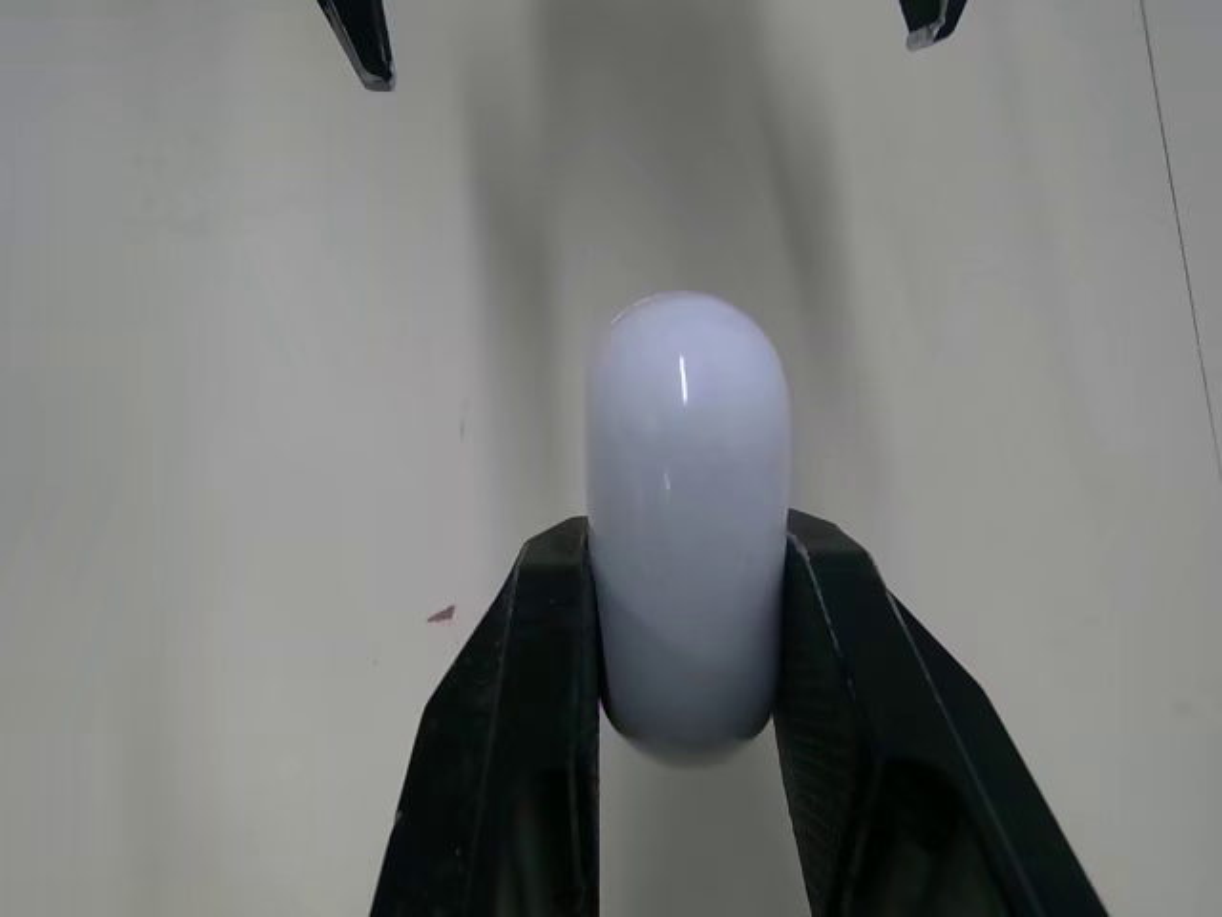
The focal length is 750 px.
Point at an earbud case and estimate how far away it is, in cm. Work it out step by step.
Pixel: (688, 497)
Edges: (689, 293), (689, 763)
Apparent size = 763 - 293 = 470 px
Real size: about 4.9 cm
Distance = focal length * real size / apparent size = 750 * 4.9 / 470 = 7.8 cm
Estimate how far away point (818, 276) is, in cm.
20.4
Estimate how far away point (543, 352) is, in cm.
19.2
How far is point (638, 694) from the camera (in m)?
0.075
